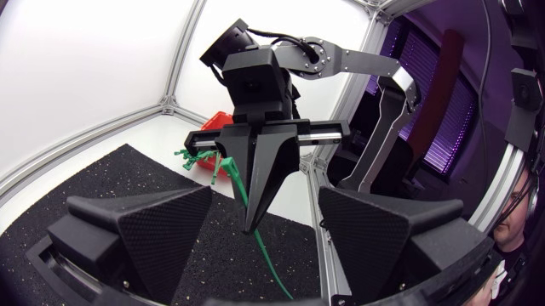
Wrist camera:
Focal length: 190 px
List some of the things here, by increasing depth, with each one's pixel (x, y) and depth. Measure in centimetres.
black speckled mat: [224, 263], 29.1 cm
red plastic bin: [219, 120], 67.4 cm

